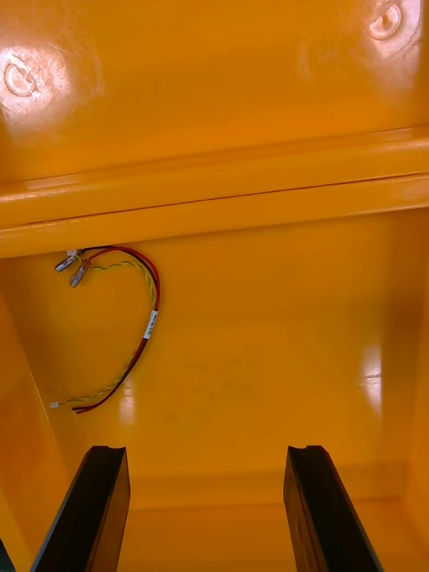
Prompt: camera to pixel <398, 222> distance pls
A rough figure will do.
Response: 23 centimetres

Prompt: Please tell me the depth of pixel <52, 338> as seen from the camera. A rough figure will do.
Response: 27 centimetres

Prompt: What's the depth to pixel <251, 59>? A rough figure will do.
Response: 20 centimetres

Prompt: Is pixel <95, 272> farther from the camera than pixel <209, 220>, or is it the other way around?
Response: pixel <95, 272>

